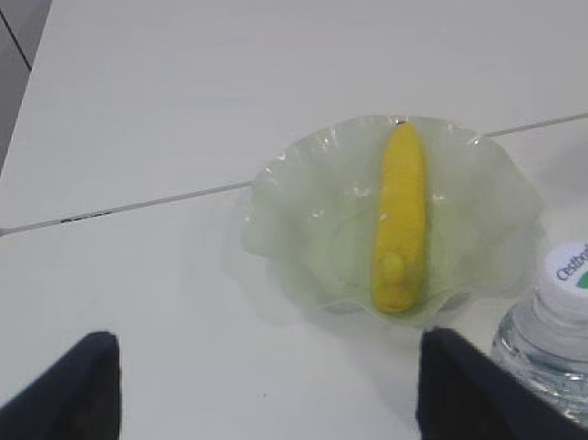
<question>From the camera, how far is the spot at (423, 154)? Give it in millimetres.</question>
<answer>531</answer>
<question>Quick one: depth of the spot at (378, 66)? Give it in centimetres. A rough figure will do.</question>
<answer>70</answer>
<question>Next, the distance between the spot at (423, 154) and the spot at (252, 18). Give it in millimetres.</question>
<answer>389</answer>
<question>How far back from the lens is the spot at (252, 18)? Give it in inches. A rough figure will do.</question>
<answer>32</answer>
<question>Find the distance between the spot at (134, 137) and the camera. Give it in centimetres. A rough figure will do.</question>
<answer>68</answer>
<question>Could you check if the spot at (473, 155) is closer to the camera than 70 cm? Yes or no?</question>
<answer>yes</answer>
